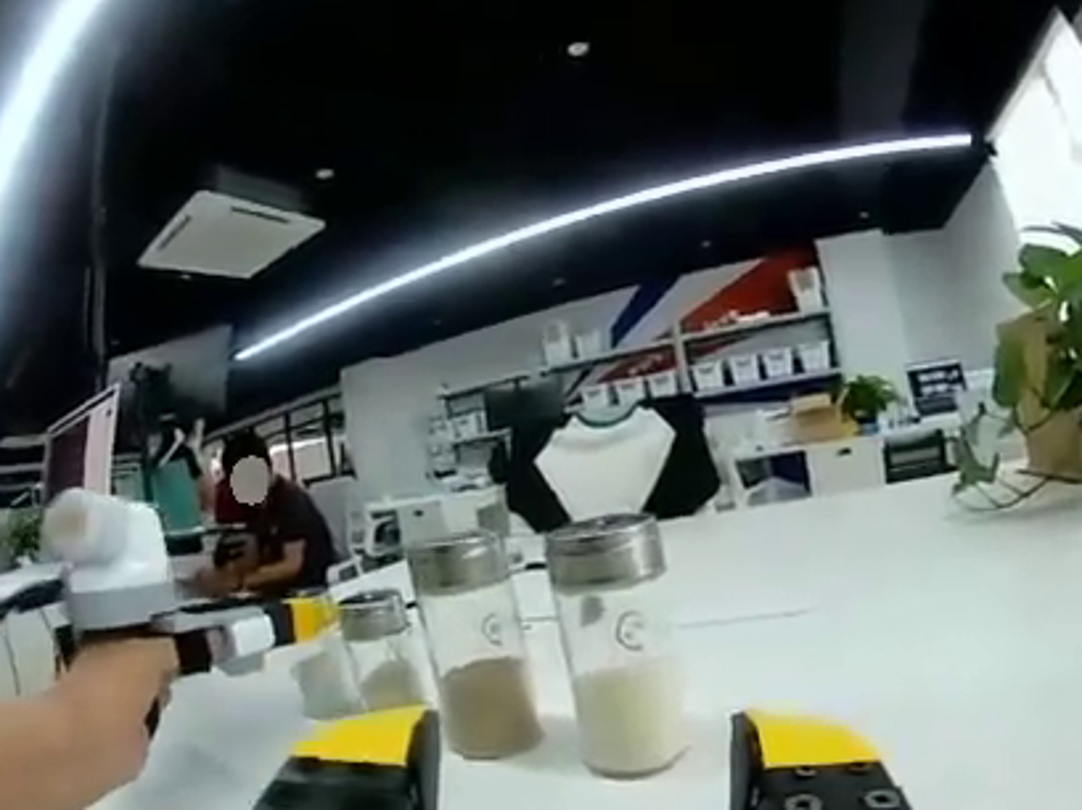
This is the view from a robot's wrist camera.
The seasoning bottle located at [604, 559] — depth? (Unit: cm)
24.1

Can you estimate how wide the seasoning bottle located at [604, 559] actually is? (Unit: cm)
4.9

